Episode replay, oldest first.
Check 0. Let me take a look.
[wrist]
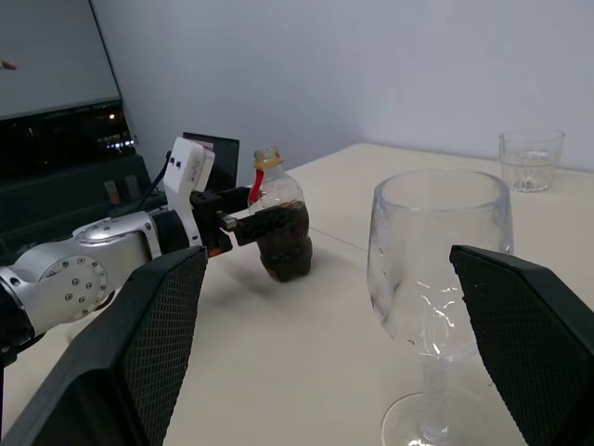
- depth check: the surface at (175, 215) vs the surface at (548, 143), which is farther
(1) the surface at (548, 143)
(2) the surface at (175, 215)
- (1)
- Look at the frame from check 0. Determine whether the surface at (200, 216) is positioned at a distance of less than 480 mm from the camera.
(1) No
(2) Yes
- (2)
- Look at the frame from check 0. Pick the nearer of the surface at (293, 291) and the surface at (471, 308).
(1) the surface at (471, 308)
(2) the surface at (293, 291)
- (1)
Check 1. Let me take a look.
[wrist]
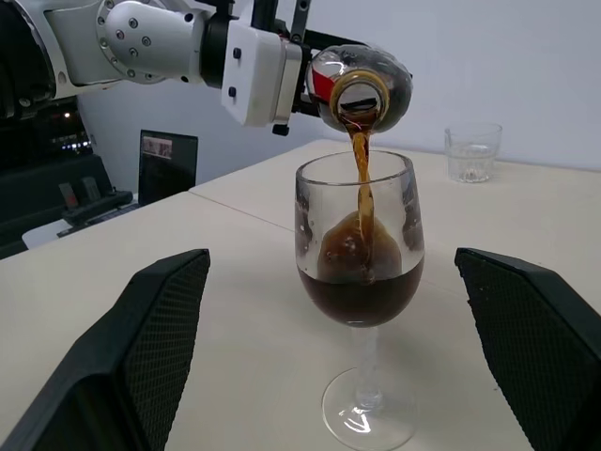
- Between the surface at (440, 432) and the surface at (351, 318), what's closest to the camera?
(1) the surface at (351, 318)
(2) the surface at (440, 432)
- (1)
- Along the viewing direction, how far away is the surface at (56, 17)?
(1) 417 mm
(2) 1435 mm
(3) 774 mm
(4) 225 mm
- (4)
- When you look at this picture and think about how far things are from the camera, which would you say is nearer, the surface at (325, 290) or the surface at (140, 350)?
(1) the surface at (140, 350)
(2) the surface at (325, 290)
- (1)
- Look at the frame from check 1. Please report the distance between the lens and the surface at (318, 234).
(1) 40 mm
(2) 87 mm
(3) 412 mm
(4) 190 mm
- (4)
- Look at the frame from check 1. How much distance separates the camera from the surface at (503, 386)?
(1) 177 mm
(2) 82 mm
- (2)
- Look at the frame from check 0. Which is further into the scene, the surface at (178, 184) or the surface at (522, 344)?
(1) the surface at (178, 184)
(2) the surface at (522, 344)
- (1)
